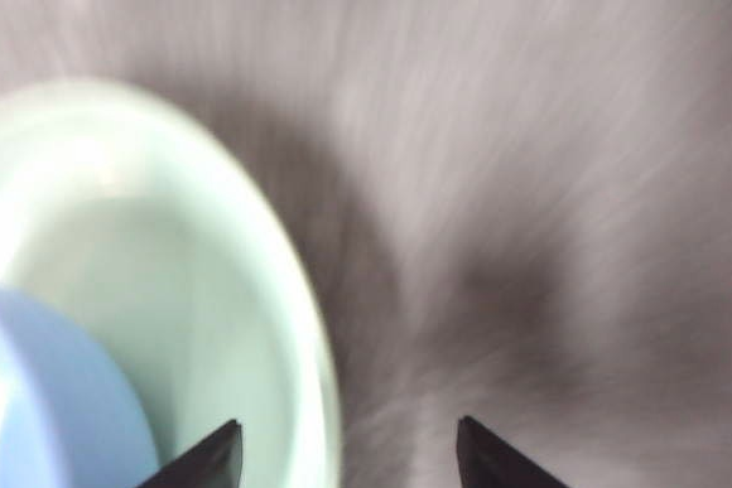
1. Give me the in-plane correction for aiming the gripper at the green plate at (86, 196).
9.3 centimetres left, 3.3 centimetres up
2. Determine if the blue bowl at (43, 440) is positioned left of the end effector.
yes
3. Tell me whether the jaws would still fall short of the green plate once pushed 24 centimetres along their axis.
no
4. how far away is the blue bowl from the camera in this shot
12.6 centimetres
5. How far above or below the gripper's pointing line does the blue bowl sit in the in-hand camera?
0.2 centimetres down
